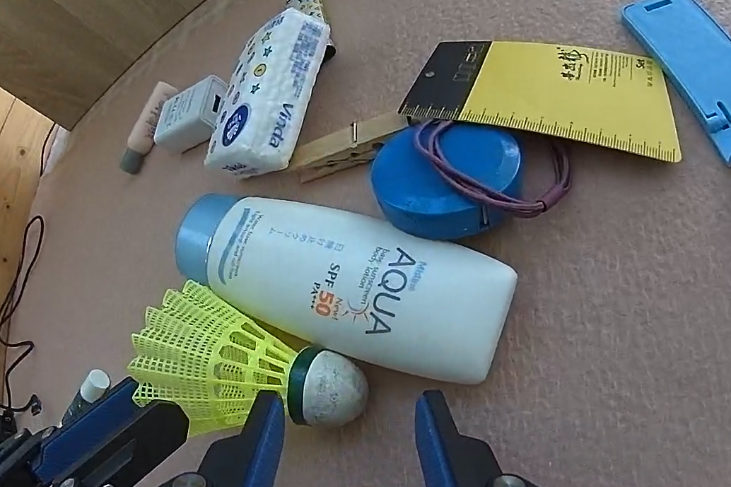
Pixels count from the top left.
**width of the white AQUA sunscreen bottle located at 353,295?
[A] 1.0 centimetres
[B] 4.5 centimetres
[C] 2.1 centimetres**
[B]

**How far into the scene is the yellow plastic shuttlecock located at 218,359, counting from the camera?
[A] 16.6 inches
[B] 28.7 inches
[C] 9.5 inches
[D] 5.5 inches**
[D]

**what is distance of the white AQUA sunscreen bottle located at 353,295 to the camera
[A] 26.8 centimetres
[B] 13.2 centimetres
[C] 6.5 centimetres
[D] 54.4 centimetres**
[B]

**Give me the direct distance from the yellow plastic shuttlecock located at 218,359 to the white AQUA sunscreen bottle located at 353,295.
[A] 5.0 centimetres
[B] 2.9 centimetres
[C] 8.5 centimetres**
[A]

